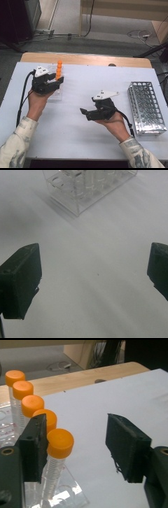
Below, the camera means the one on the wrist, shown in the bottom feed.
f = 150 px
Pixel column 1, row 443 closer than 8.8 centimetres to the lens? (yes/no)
No
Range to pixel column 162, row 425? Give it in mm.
Maybe 351 millimetres.
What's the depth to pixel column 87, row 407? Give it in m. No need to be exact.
Maybe 0.34 metres.
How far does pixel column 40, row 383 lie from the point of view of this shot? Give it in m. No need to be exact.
0.40 metres from the camera.
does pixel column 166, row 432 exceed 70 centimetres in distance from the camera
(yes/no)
No
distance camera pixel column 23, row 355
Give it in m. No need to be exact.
The camera is 1.94 metres from pixel column 23, row 355.
